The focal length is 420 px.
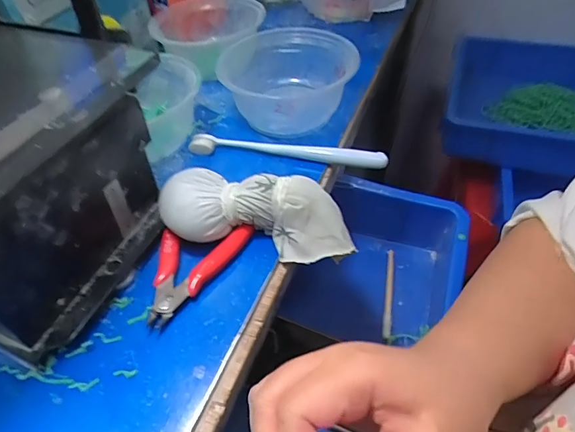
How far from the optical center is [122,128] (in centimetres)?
27.2

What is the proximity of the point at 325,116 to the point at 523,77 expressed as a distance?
597 millimetres

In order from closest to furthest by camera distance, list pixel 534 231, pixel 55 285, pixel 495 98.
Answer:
pixel 55 285 < pixel 534 231 < pixel 495 98

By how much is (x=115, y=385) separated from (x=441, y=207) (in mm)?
341

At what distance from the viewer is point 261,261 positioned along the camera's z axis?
1.036 feet

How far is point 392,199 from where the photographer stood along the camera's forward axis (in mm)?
453

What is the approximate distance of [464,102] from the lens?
86.3 cm

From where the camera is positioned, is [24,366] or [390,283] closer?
[24,366]

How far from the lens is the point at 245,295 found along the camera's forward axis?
0.296 meters

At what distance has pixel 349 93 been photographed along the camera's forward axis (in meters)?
0.488

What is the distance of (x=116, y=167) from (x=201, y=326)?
12.4cm

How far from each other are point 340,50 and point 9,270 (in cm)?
35.4

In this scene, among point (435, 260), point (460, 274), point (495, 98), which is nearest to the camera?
point (460, 274)

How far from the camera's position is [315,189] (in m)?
0.320

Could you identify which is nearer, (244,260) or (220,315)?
(220,315)

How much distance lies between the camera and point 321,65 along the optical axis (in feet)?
1.490

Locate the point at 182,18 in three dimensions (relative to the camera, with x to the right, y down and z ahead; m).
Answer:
(-0.129, -0.242, 0.503)

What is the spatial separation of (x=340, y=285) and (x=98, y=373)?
258 millimetres

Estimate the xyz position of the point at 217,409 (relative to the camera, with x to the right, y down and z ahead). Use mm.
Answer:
(-43, 117, 250)

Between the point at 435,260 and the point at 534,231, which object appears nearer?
the point at 534,231

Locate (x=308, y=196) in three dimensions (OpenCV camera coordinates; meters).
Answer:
(0.015, -0.014, 0.310)

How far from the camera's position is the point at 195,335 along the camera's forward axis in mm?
276

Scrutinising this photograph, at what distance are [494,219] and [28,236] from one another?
2.202 feet
